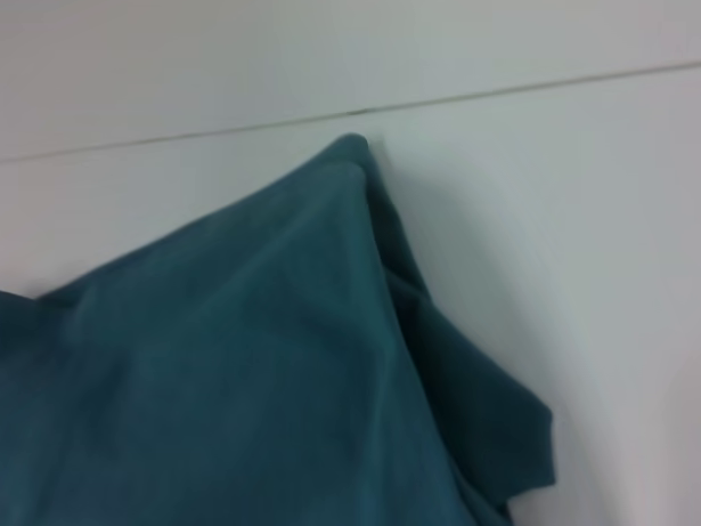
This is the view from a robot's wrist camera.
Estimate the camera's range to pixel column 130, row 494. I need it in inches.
I'd say 10.7 in.
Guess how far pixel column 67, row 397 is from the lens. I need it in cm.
Pixel column 67, row 397 sits about 31.5 cm away.
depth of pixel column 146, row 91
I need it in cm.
It's about 44.0 cm away.
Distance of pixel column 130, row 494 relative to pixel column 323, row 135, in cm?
Just about 20.0 cm.
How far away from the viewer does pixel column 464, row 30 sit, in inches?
It's about 14.3 in away.
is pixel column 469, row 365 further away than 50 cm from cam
no
